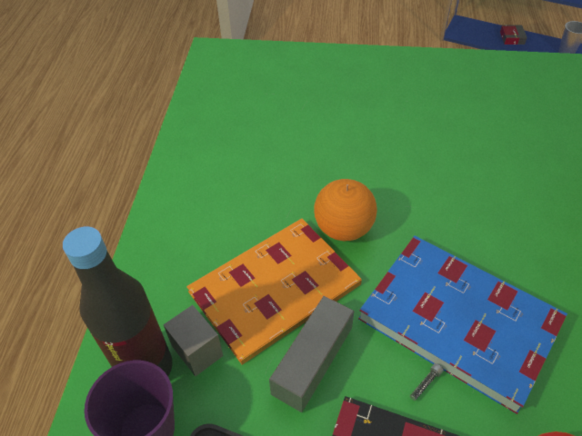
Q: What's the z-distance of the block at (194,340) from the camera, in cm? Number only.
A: 59.4
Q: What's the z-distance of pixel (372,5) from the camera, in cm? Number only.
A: 224.6
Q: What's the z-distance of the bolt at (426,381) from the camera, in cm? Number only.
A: 60.3
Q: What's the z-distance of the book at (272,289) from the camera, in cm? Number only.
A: 67.6
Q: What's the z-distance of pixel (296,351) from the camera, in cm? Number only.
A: 59.2
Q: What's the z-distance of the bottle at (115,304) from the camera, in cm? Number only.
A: 49.3
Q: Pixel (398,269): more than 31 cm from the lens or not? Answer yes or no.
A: Yes
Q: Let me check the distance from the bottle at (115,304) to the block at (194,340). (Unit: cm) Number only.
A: 12.4
